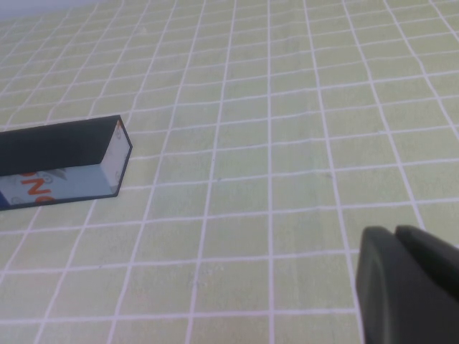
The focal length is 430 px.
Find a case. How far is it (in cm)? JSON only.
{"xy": [61, 161], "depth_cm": 34.5}
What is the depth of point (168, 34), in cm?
64.5
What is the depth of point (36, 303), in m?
0.300
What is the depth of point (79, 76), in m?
0.585
